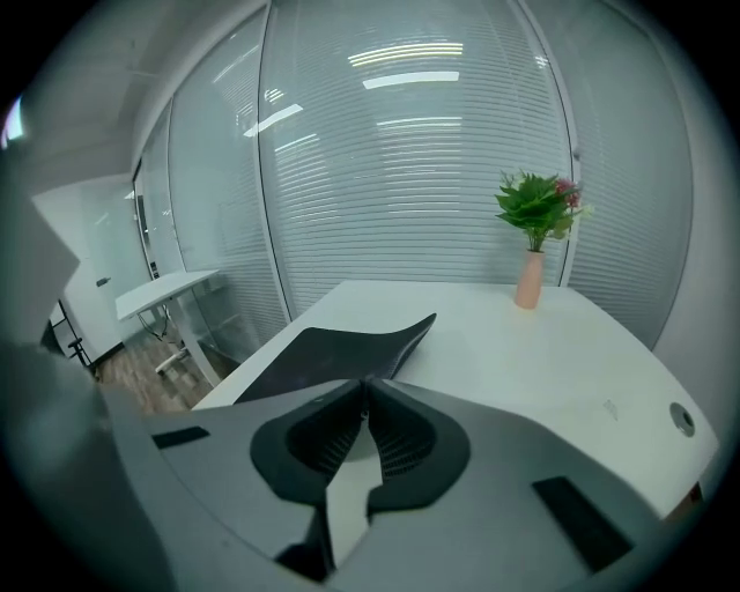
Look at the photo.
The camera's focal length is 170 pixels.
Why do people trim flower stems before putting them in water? A fresh cut helps the stems take up water, so the flowers last longer.
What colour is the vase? Pale pink or peach
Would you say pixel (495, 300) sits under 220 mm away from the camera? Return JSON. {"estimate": false}
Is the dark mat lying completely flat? No, one end of it is curled upwards.
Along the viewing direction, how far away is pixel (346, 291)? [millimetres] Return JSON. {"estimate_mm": 530}
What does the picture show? A gripper's view of a white desk in an office, with a dark curled mat and a vase of flowers in front of glass panels with blinds.
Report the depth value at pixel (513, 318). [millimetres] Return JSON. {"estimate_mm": 309}
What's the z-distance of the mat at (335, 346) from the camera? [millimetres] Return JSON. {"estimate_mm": 289}
